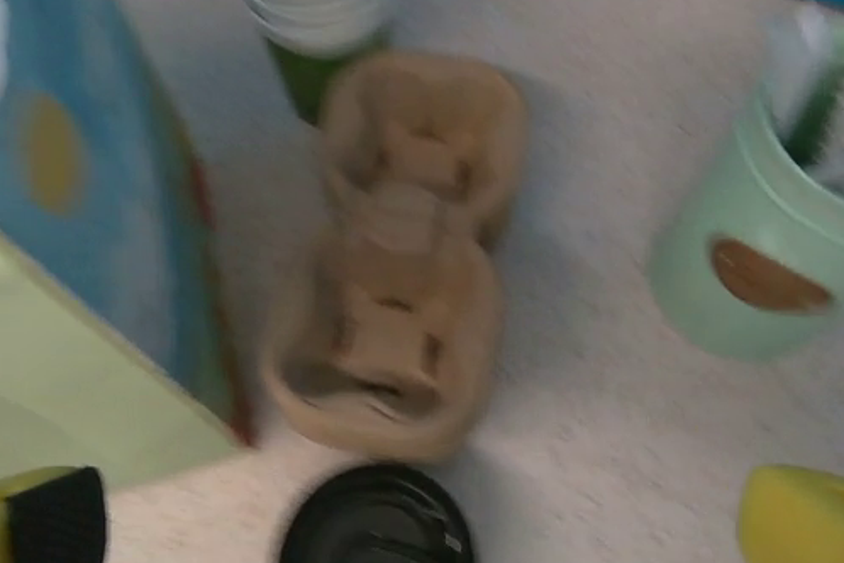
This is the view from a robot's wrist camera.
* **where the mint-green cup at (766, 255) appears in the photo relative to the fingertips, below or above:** above
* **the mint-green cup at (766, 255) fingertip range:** 0.263 meters
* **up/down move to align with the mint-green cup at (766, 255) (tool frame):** 0.060 meters down
